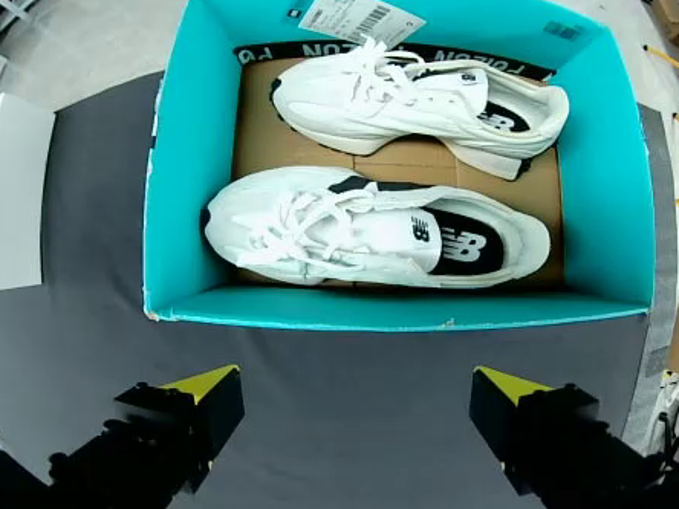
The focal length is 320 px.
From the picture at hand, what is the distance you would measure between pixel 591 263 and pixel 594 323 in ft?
0.42

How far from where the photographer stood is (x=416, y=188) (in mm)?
254

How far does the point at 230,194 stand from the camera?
0.26 metres

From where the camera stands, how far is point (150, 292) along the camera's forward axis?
19.6 centimetres

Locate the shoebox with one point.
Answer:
(396, 309)

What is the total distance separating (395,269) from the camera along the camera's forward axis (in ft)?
0.73

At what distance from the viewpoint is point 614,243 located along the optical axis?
0.23 m

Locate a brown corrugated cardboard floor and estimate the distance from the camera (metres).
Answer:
(257, 109), 0.340 metres

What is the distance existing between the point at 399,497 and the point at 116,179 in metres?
0.58

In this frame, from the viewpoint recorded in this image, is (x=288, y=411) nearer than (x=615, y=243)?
No

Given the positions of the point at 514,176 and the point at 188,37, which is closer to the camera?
the point at 188,37

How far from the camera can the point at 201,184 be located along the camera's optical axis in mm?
268

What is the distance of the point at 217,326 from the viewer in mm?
352

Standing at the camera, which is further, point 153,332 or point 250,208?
point 153,332

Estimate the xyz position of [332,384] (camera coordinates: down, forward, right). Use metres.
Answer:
(0.148, 0.345, -0.009)

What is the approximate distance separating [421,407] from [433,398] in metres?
0.02

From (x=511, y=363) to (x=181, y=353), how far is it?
0.41 metres

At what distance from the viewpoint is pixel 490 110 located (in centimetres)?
28.5

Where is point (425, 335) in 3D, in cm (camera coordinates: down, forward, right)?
(9.0, 33.8, 9.5)
